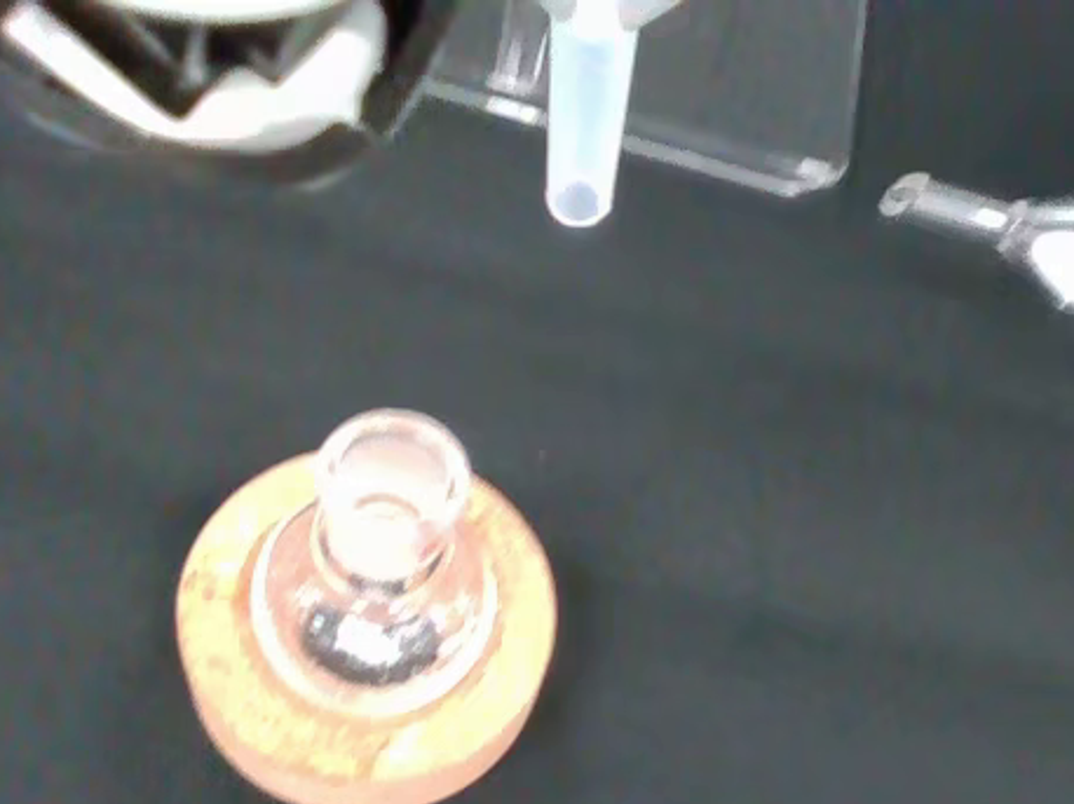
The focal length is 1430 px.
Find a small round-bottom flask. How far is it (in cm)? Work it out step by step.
Location: (369, 591)
Endpoints: (207, 726), (529, 528)
Size in the image = √((529 − 207)² + (726 − 528)²) = 378 px
True size ≈ 8.0 cm
Distance = focal length × true size / size in the image = 1430 × 8.0 / 378 = 30.3 cm
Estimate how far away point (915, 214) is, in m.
0.427
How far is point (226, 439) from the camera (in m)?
0.346
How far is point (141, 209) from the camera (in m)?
0.365
